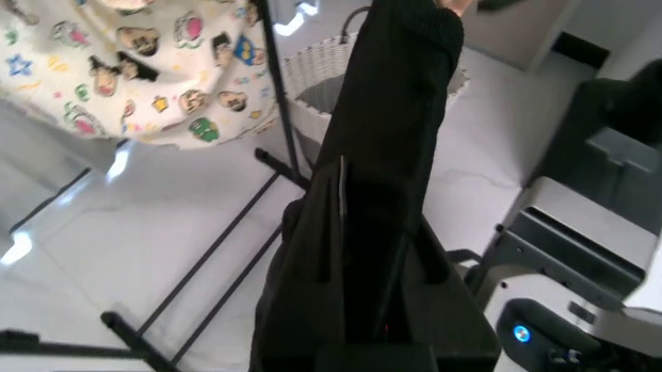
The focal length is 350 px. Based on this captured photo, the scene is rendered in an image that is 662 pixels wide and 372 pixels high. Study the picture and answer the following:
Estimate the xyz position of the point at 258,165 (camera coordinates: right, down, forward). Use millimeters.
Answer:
(-274, -76, 1307)

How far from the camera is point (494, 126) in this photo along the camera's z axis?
1400 mm

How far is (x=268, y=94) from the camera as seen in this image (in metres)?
0.590

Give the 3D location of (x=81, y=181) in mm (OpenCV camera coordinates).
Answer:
(-923, -16, 1255)

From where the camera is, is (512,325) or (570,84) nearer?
(512,325)

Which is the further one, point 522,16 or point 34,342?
point 522,16

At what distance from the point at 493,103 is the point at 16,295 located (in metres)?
1.859

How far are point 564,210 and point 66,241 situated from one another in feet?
4.619

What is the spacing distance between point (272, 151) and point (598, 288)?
43.26 inches

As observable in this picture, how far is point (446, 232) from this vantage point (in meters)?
1.184

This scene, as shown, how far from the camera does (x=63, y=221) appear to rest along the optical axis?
118.8 centimetres

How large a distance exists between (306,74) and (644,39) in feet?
4.161

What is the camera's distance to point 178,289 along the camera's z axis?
3.567 feet

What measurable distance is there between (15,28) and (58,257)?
0.972 m

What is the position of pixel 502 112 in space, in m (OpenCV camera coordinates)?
(0.713, -0.305, 1.436)

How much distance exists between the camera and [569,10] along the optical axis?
130.2cm

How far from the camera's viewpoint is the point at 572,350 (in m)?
0.368

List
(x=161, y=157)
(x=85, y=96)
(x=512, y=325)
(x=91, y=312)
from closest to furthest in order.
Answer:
(x=512, y=325)
(x=85, y=96)
(x=91, y=312)
(x=161, y=157)

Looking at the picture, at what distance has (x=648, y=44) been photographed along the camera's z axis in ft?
4.107

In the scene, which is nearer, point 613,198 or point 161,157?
point 613,198

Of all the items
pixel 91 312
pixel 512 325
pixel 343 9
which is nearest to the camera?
pixel 512 325

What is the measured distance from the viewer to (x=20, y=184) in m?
1.109

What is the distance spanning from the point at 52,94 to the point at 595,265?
0.744m
